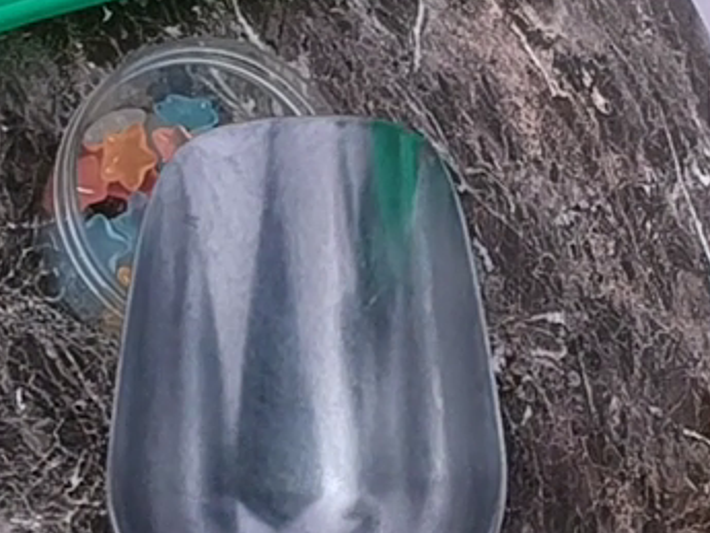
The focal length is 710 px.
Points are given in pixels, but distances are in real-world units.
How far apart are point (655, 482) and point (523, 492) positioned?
108 mm

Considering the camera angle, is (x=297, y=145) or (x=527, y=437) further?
(x=527, y=437)

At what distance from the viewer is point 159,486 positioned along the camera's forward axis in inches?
3.53

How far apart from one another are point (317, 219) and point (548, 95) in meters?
0.261

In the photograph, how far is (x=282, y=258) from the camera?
0.114m

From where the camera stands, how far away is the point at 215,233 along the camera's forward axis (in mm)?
115

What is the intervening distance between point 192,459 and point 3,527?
0.142m

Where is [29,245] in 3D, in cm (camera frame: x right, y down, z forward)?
(-10.3, -0.8, 20.9)

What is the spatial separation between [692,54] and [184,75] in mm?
379

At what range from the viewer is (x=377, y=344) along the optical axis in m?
0.106

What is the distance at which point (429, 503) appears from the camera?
9.2 centimetres

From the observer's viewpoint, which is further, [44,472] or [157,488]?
[44,472]

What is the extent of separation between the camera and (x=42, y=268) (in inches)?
8.26

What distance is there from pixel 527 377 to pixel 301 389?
0.230 m

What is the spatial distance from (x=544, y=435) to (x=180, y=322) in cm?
24.9

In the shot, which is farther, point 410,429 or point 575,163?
point 575,163

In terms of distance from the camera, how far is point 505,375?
1.001 feet

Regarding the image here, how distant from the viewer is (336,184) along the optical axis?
0.402 feet

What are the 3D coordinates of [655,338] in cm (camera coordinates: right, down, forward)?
(16.8, 3.7, 36.9)

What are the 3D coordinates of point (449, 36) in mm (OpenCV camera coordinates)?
(44, -107, 314)

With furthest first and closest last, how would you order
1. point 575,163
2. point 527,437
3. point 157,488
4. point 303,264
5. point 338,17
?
point 575,163
point 527,437
point 338,17
point 303,264
point 157,488

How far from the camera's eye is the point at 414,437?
0.097 m

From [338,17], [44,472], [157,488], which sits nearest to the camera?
[157,488]
